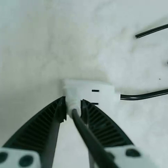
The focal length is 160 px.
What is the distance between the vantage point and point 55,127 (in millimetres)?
105

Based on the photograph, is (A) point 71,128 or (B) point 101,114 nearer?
(B) point 101,114

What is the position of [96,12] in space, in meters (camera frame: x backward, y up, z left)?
(-0.159, 0.071, -0.012)

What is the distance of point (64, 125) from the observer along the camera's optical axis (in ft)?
0.532

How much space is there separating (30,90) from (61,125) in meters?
0.048

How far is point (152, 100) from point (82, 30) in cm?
10.3

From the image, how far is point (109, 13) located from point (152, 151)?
0.150 m

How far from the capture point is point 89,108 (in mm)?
121

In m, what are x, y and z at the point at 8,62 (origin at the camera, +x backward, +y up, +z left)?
(-0.155, 0.021, 0.075)

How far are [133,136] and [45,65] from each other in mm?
117

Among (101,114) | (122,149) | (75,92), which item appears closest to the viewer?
(122,149)

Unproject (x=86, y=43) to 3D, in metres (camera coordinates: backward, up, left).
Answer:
(-0.160, 0.041, -0.002)

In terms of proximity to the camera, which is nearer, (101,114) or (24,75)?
(101,114)

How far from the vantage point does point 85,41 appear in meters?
0.159

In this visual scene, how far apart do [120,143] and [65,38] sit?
11.3 cm

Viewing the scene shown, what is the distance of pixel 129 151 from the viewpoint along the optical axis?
7.7 cm

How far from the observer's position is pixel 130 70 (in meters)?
0.164

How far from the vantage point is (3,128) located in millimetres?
158

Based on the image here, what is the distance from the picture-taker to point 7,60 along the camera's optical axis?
0.509 feet

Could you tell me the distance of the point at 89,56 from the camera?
0.160 metres

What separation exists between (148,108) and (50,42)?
0.122 metres

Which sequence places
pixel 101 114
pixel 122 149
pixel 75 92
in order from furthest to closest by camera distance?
pixel 75 92, pixel 101 114, pixel 122 149

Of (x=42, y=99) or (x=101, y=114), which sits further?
(x=42, y=99)
